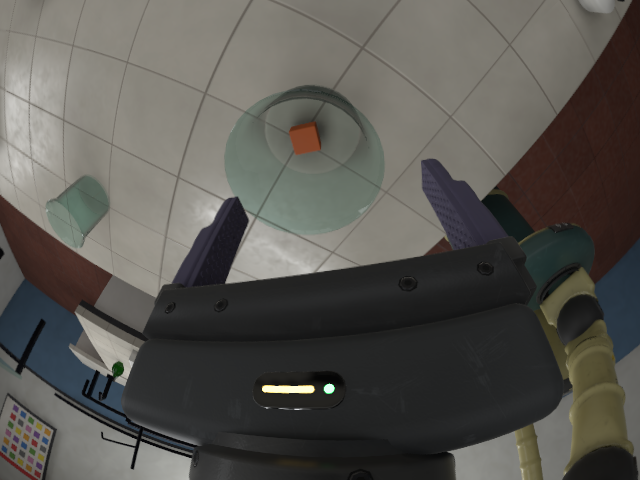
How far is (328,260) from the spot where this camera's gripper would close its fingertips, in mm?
559

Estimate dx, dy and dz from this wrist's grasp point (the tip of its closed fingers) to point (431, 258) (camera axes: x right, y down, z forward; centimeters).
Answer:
(2.4, 3.4, -8.7)

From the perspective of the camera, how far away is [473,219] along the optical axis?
0.086m

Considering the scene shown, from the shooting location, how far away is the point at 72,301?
296.1 cm

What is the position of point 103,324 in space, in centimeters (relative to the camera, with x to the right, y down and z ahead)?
(-147.7, 57.6, 126.0)

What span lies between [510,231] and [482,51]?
1.718ft

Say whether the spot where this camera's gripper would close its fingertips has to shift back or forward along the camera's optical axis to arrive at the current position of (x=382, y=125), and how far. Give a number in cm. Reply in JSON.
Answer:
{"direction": "forward", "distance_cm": 31.1}

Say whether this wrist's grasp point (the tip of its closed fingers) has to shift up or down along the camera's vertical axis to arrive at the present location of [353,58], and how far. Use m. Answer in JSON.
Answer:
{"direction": "up", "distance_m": 0.294}

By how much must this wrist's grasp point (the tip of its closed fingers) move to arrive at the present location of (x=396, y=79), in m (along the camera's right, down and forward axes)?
(0.136, -0.266, 0.249)

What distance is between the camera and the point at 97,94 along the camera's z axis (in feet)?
1.266

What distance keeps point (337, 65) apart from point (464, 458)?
16.767 ft

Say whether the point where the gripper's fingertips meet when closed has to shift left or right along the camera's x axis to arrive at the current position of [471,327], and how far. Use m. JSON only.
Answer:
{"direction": "right", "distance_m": 0.026}

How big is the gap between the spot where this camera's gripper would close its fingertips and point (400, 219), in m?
0.493

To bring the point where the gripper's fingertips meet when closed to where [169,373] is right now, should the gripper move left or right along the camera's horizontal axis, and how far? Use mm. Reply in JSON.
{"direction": "left", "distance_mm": 44}

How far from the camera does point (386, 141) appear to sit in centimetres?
48.2

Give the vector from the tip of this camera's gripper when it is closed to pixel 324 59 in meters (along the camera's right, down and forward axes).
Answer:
(0.003, -0.292, 0.233)

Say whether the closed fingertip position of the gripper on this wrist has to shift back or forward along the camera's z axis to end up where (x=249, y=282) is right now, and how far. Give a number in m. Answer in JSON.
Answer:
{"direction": "back", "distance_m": 0.077}

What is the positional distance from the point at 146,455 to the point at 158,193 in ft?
16.533

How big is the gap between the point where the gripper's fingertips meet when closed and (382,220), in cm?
48.1

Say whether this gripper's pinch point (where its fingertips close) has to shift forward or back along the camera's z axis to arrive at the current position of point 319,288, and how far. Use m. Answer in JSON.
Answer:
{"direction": "back", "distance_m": 0.085}
